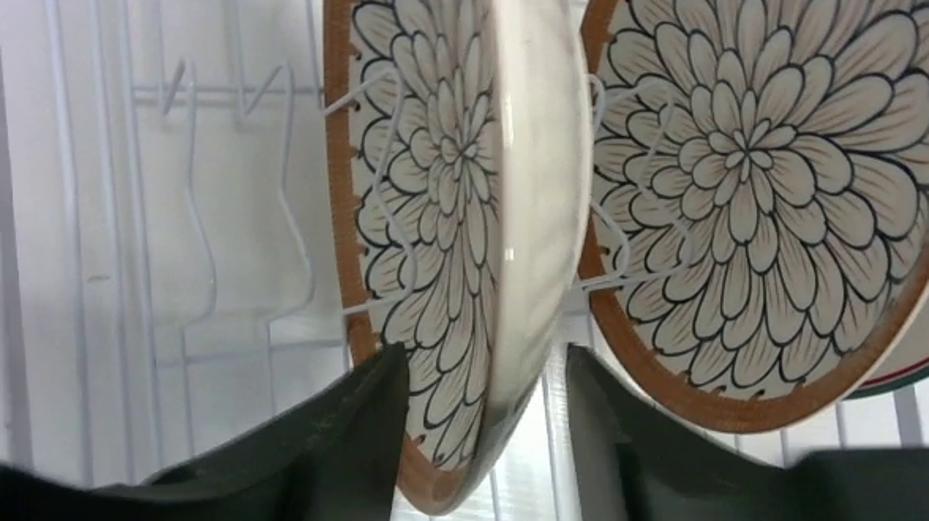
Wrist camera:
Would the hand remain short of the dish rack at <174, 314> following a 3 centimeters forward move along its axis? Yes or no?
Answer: yes
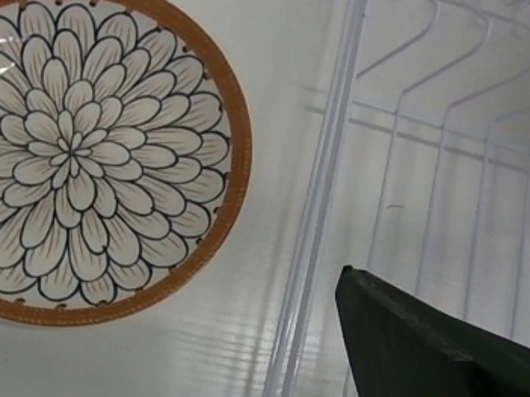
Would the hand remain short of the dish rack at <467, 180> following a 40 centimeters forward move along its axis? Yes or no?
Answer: no
